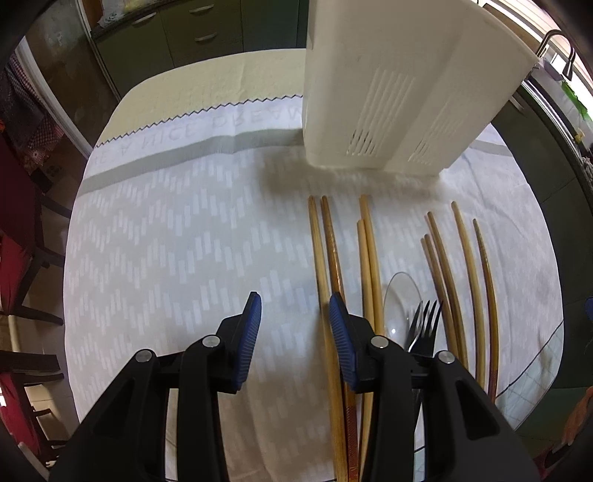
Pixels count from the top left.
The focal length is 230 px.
ok so the black fork and the surface at (378, 175), which one is further away from the camera in this shot
=> The surface at (378, 175)
Check: the surface at (467, 337) nearer than 0.06 m to camera?
=> No
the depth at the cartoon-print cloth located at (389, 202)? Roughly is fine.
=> Not in view
Is the white slotted utensil holder located at (389, 92) more distant from the camera than 0.058 m?
=> Yes
